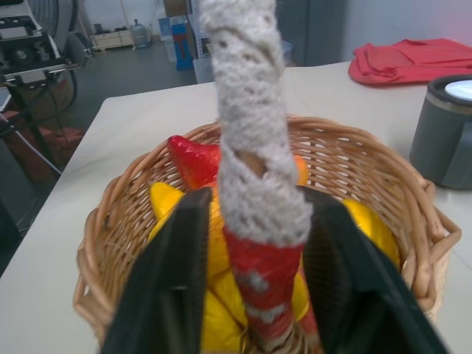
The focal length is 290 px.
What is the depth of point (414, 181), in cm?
16.8
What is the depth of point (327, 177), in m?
0.242
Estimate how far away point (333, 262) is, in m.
0.062
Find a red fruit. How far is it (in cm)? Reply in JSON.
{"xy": [195, 160], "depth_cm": 20.0}
